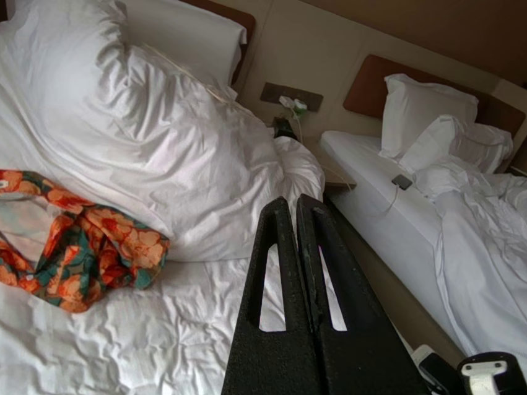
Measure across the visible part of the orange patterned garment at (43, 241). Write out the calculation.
Actual span ≈ 20.7 cm
Opposite edges: (23, 288), (66, 190)
Apparent span = √((66 − 23)² + (288 − 190)²) = 107 px
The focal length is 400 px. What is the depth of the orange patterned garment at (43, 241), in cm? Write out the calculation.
Depth = focal length × actual span ÷ apparent span = 400 × 20.7 ÷ 107 = 77.4 cm
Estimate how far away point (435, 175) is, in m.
1.723
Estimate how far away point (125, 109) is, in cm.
81.4
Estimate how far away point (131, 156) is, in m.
0.849
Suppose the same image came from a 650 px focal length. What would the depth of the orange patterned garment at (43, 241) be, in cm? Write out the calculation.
Depth = focal length × actual span ÷ apparent span = 650 × 20.7 ÷ 107 = 125.7 cm
